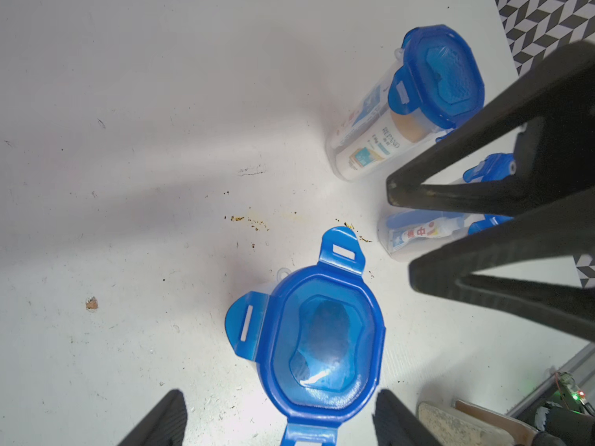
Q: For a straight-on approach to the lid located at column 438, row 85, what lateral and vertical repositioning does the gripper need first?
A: right 14.1 cm, up 10.2 cm
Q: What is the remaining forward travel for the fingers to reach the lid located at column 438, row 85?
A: about 19.1 cm
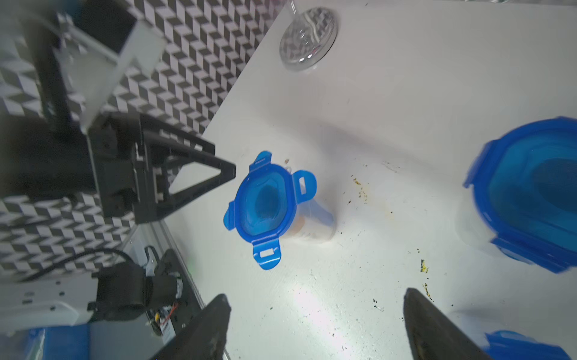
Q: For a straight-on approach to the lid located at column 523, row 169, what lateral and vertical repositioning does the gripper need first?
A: right 15.6 cm, up 3.6 cm
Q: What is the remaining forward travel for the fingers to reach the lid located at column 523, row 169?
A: about 7.3 cm
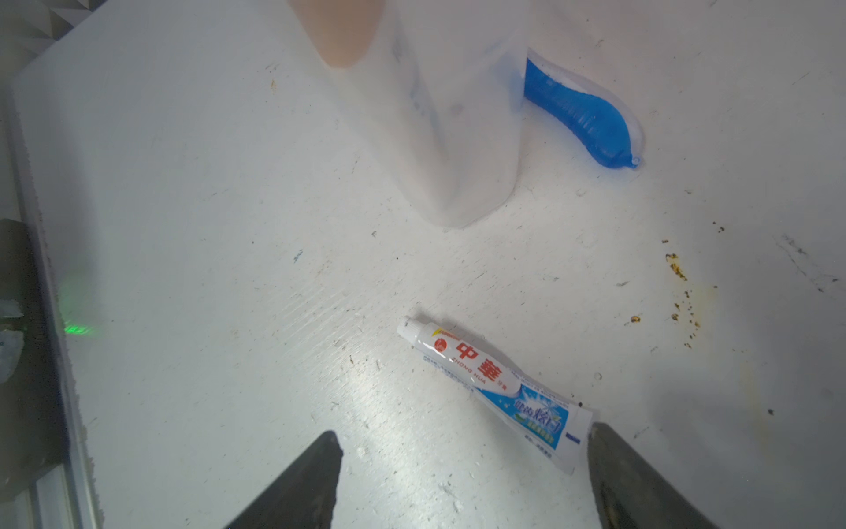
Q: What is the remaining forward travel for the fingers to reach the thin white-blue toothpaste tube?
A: about 3.7 cm
